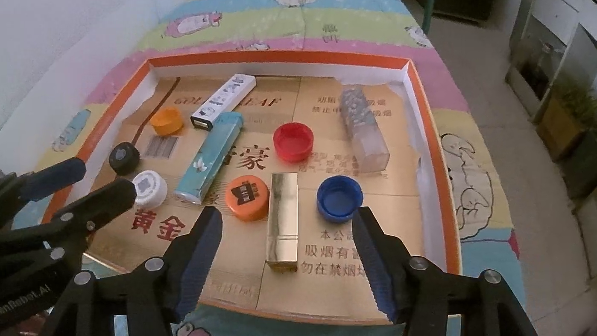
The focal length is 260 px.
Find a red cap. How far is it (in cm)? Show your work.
Pixel: (292, 140)
Opposite edges: (273, 142), (313, 142)
Span in pixels = 313 - 273 = 40 px
Actual span ≈ 2.9 cm
Depth = focal length * actual span / span in pixels = 260 * 2.9 / 40 = 18.9 cm
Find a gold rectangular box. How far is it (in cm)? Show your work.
Pixel: (283, 215)
Opposite edges: (267, 221), (297, 222)
Span in pixels = sqrt((297 - 267)^2 + (222 - 221)^2) = 30 px
Actual span ≈ 1.8 cm
Depth = focal length * actual span / span in pixels = 260 * 1.8 / 30 = 15.6 cm
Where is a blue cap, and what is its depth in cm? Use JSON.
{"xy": [340, 194], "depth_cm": 17.1}
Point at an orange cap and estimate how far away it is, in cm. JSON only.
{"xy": [247, 194], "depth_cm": 16.9}
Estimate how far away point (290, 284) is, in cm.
14.2
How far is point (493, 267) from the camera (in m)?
0.128
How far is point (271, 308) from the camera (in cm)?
13.3
